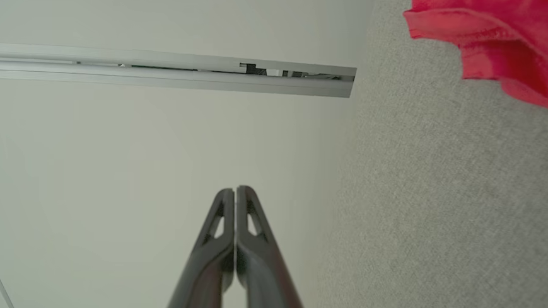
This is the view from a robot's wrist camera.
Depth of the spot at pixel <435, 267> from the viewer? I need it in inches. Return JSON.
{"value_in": 8.3}
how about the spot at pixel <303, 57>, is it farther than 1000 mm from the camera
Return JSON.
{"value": false}
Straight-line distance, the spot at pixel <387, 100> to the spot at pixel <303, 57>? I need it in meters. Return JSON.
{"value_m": 0.410}
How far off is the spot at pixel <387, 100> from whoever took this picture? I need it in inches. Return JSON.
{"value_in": 11.8}
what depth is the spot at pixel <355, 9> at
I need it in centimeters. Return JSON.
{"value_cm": 64.5}
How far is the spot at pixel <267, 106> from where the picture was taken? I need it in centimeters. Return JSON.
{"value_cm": 71.5}
